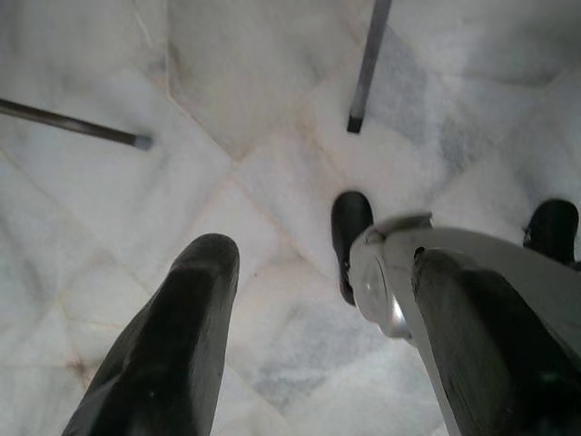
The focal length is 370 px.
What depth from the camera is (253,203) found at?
648 millimetres

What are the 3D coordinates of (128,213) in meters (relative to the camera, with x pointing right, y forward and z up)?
(-0.304, 0.664, 0.013)

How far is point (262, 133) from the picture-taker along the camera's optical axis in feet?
2.066

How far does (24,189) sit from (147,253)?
0.891ft

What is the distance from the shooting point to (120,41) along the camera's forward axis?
635mm

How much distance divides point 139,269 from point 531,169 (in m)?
0.700

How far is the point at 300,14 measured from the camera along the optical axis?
603 millimetres

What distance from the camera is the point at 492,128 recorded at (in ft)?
1.979

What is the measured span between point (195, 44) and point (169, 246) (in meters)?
0.353

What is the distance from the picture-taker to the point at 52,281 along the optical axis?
0.691m

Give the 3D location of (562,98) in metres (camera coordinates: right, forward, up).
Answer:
(0.426, 0.590, 0.195)

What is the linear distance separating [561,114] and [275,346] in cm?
61.5

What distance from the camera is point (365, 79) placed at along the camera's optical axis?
538 millimetres

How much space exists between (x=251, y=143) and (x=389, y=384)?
1.598ft

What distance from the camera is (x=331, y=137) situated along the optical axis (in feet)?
2.040

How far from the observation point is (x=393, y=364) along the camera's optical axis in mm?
647

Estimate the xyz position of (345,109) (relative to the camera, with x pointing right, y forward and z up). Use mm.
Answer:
(82, 614, 184)

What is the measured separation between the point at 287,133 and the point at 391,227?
34.1 cm
